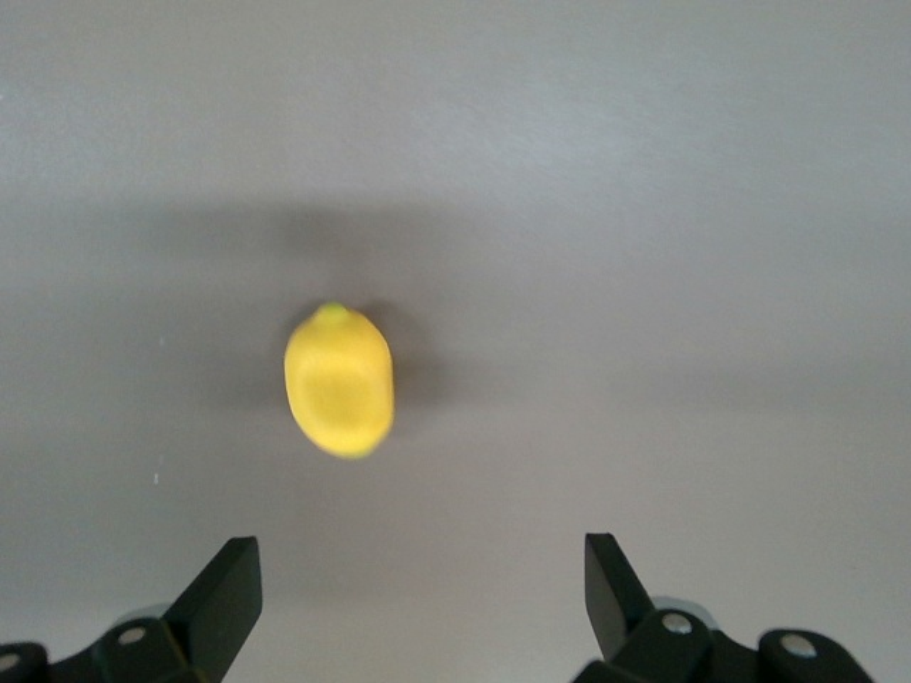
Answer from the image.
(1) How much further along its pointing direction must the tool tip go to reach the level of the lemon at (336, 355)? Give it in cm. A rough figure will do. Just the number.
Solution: 14
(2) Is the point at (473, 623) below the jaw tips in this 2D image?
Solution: yes
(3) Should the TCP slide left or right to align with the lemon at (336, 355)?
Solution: left
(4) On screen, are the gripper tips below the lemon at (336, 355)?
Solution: yes
